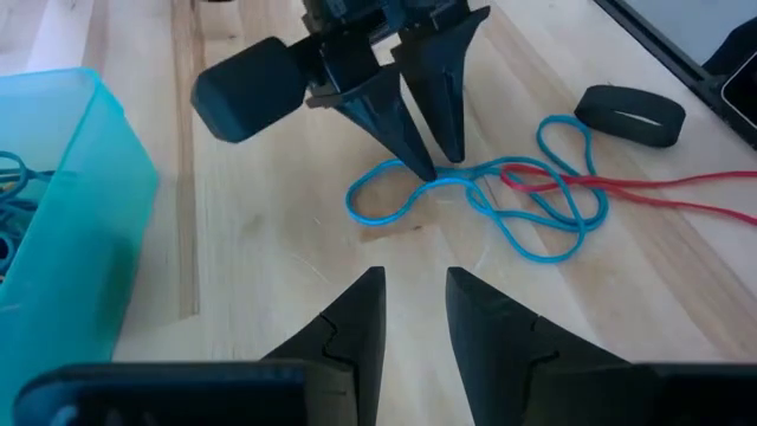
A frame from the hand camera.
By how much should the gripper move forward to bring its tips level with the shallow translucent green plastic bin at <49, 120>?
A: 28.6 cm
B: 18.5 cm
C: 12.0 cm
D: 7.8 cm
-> C
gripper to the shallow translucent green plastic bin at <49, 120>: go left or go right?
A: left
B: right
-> A
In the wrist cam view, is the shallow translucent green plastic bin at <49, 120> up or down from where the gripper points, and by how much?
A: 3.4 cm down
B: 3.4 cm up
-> B
